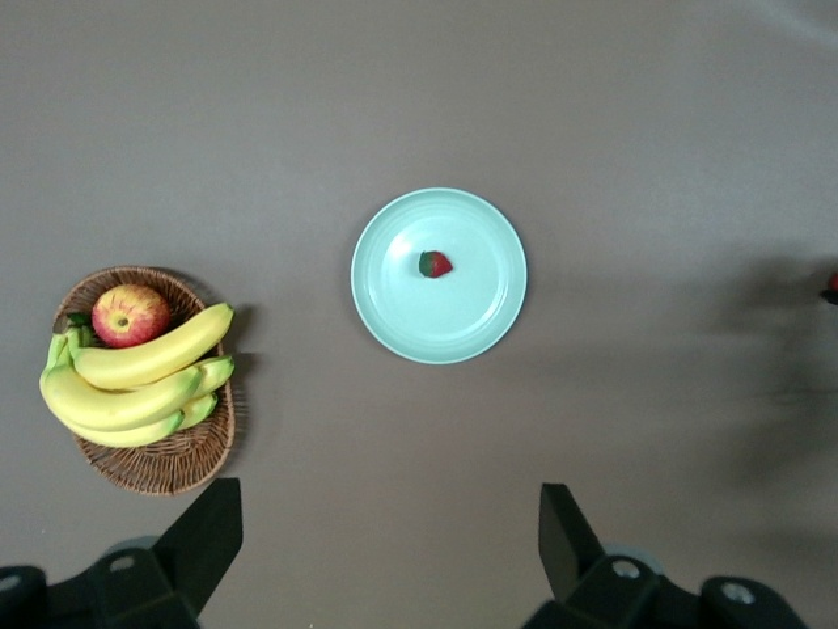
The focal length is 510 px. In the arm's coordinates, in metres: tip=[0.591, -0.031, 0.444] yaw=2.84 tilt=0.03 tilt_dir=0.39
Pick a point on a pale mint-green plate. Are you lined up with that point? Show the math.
Pale mint-green plate: pixel (443, 320)
Where the gripper would land: (423, 332)
Error right in the image ≈ 0.023 m
Error up in the image ≈ 0.014 m
Image right, in the arm's axes = (cos(yaw), sin(yaw)) = (cos(2.84), sin(2.84)) = (-0.955, 0.297)
Image up, in the arm's axes = (-sin(yaw), cos(yaw)) = (-0.297, -0.955)
Move = error right × image right + error up × image up = 0.023 × (-0.955, 0.297) + 0.014 × (-0.297, -0.955) = (-0.026, -0.007) m
Target = tip + move = (0.591, -0.031) + (-0.026, -0.007) = (0.565, -0.038) m
Length of the move = √((-0.026)² + (-0.007)²) = 0.027 m
Lined up (within 0.02 m)? 0.027 ≥ 0.02, so no
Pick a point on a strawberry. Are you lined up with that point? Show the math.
Strawberry: pixel (435, 265)
Where the gripper would land: (423, 332)
Error right in the image ≈ 0.014 m
Error up in the image ≈ 0.079 m
Image right, in the arm's axes = (cos(yaw), sin(yaw)) = (cos(2.84), sin(2.84)) = (-0.955, 0.297)
Image up, in the arm's axes = (-sin(yaw), cos(yaw)) = (-0.297, -0.955)
Move = error right × image right + error up × image up = 0.014 × (-0.955, 0.297) + 0.079 × (-0.297, -0.955) = (-0.037, -0.071) m
Target = tip + move = (0.591, -0.031) + (-0.037, -0.071) = (0.554, -0.102) m
Length of the move = √((-0.037)² + (-0.071)²) = 0.080 m
Lined up (within 0.02 m)? 0.080 ≥ 0.02, so no
